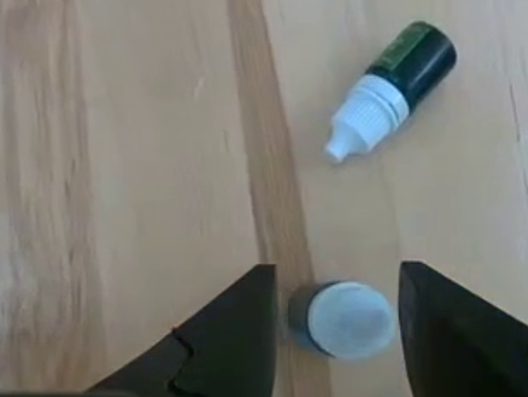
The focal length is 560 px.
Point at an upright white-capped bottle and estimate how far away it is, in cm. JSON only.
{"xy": [344, 320], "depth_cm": 13.1}
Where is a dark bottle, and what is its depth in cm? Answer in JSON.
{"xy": [392, 73], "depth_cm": 15.8}
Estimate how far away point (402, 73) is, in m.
0.159
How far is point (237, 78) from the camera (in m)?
0.166
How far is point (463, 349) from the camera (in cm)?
7.5
